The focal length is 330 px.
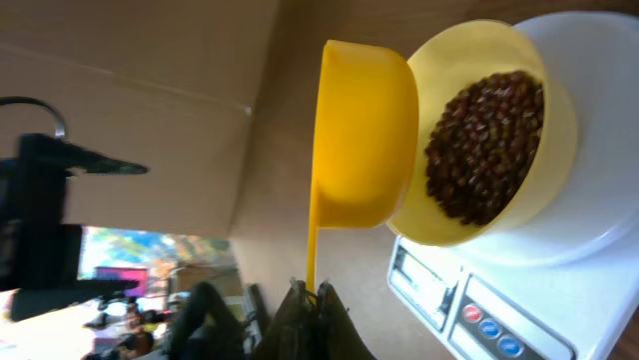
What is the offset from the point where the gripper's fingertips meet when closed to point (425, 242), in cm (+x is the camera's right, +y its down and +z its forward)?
(5.8, -0.1, 7.8)

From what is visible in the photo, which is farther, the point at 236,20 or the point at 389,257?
the point at 236,20

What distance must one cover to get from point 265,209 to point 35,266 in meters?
0.47

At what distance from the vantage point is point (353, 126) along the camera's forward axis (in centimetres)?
10.6

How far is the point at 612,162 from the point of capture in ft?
0.46

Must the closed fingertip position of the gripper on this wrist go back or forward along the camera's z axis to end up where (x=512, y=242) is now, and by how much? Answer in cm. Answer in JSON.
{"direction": "forward", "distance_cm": 8.1}

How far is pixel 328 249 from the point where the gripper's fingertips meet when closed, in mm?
342

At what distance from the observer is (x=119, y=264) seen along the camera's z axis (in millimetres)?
2498

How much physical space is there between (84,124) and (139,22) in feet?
0.94

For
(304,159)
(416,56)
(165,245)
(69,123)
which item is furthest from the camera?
(165,245)

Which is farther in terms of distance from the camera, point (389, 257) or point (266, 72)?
point (266, 72)

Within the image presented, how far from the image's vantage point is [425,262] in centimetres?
25.2

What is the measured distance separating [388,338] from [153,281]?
2787mm

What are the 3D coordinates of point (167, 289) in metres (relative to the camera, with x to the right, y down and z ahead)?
(-1.236, 0.911, 2.666)

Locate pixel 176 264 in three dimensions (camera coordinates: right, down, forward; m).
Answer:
(-1.159, 0.703, 2.663)

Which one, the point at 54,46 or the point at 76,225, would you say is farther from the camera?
the point at 54,46

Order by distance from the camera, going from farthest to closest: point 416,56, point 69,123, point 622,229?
point 69,123, point 416,56, point 622,229

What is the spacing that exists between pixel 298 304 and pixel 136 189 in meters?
0.95

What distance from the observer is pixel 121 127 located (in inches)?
32.79

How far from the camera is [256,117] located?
901 mm

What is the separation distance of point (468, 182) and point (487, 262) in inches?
2.05

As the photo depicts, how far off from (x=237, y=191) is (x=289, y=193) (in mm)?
430

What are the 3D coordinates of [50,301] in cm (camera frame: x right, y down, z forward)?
(-20.1, 9.2, 24.2)

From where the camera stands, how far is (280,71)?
0.75 metres

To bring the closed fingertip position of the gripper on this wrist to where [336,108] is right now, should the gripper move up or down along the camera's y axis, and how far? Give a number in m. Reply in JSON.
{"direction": "up", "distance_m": 0.058}

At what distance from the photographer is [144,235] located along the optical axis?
2.50 m

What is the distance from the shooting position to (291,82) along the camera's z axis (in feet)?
2.22
